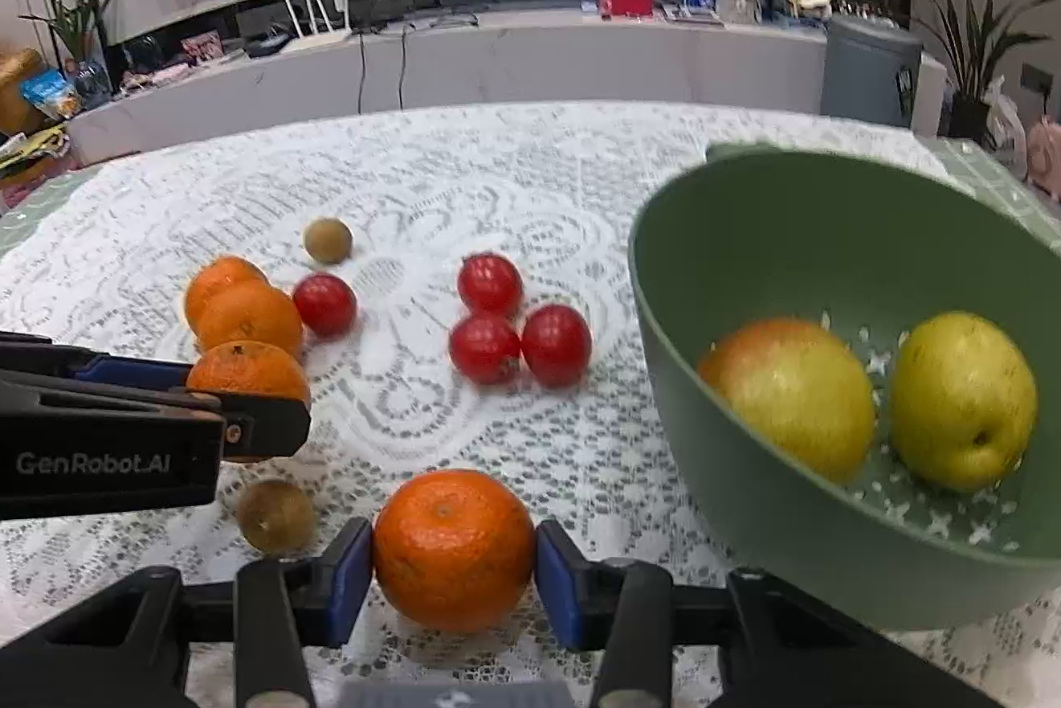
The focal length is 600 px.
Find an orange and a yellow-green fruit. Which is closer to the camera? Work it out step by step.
Orange: at (453, 533), depth ≈ 13.4 cm
Yellow-green fruit: at (783, 374), depth ≈ 15.5 cm
Depths: 13.4 < 15.5
Answer: orange
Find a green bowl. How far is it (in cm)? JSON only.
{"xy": [863, 247], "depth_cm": 21.3}
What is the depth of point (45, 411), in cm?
8.4
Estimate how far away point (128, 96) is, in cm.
162.8
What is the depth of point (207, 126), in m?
1.644
